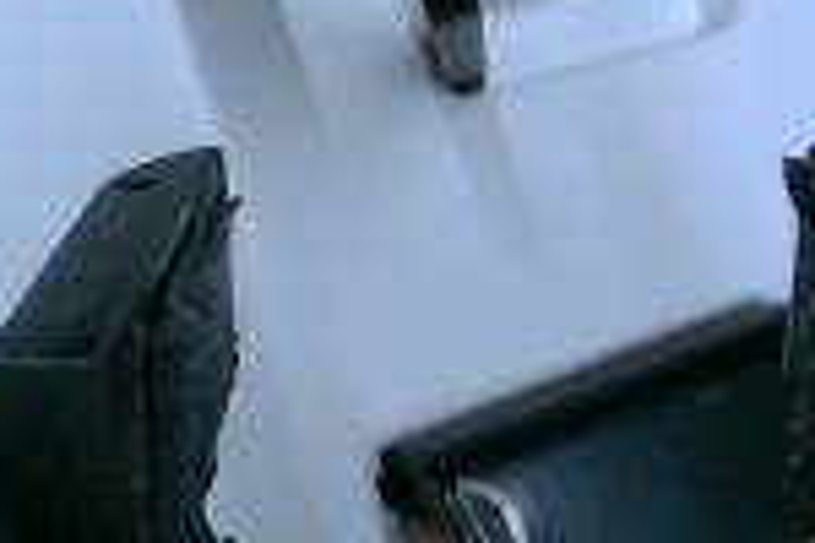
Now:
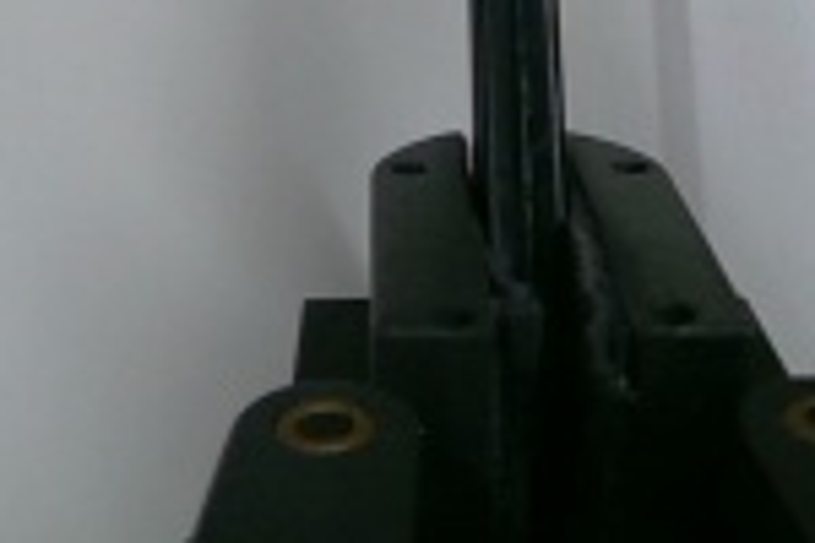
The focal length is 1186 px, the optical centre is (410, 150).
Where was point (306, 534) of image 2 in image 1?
on the gripper
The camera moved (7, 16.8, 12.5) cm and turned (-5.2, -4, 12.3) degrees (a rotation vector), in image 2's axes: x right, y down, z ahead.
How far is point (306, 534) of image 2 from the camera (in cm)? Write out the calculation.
Same point in image 1: it moves with the camera, so can't triangulate
Depth ≈ 6.2 cm
